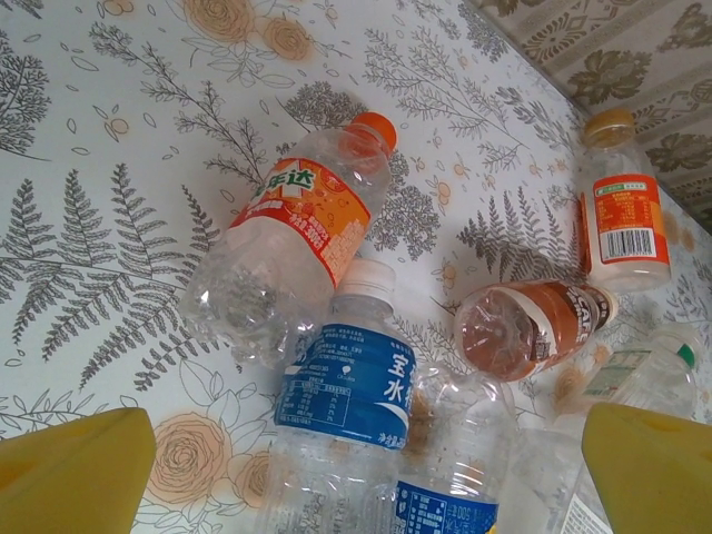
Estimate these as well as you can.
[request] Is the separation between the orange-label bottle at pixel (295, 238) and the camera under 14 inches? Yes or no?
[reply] yes
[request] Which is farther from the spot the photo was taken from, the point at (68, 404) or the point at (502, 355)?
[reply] point at (502, 355)
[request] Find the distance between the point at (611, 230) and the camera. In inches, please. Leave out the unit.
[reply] 13.6
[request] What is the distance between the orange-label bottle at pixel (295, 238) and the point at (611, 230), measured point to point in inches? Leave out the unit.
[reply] 11.1
